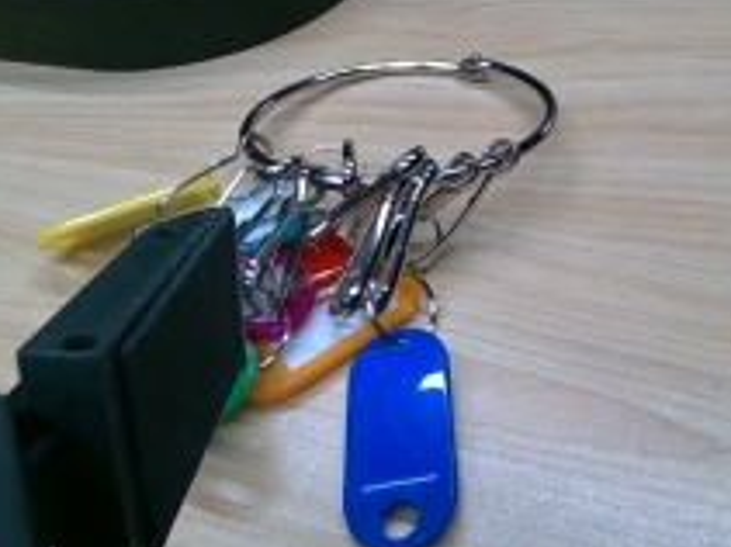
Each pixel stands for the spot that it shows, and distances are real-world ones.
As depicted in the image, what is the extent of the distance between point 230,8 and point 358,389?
159 millimetres

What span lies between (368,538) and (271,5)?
0.633 ft

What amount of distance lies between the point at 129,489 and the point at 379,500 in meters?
0.074

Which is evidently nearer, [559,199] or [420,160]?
[420,160]

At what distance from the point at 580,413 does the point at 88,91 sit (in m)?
0.202

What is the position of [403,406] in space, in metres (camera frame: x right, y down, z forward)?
(0.008, 0.026, 0.150)

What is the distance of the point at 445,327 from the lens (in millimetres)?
169

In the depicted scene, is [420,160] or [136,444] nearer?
[136,444]

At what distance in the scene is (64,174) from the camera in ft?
0.766

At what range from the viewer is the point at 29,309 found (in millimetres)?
195

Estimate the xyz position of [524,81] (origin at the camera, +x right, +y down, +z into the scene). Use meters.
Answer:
(0.047, -0.057, 0.216)

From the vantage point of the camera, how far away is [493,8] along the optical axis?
26.5 centimetres

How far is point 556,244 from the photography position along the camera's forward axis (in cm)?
18.0

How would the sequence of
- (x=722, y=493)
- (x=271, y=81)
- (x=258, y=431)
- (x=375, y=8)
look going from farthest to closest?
(x=375, y=8) → (x=271, y=81) → (x=258, y=431) → (x=722, y=493)

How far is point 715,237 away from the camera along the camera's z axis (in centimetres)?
17.3

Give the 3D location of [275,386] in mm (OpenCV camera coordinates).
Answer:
(-18, 23, 161)

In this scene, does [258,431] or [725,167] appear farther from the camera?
[725,167]

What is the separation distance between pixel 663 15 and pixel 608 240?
112 millimetres

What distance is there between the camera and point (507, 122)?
0.216m

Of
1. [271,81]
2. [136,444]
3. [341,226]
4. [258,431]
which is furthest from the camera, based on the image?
[271,81]

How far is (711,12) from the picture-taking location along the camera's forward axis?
242 mm

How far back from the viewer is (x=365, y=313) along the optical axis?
0.168m

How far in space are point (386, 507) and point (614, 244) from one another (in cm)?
8.4
